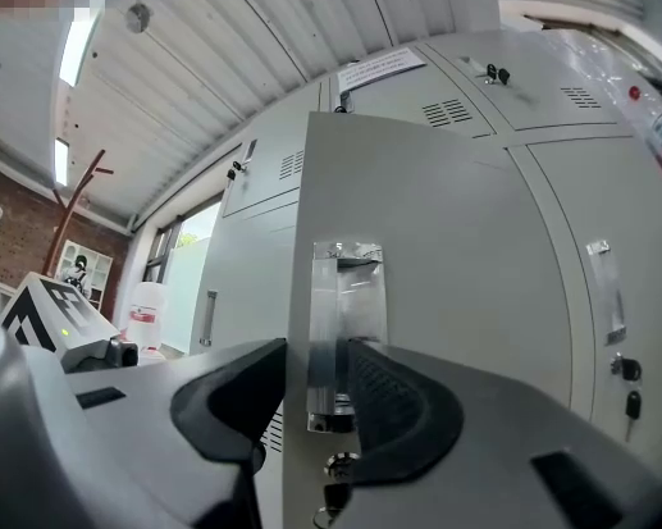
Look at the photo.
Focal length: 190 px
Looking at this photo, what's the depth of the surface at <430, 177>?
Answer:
13.9 cm
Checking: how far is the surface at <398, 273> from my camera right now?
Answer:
12.2 cm
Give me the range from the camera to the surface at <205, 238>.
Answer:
196.1 cm
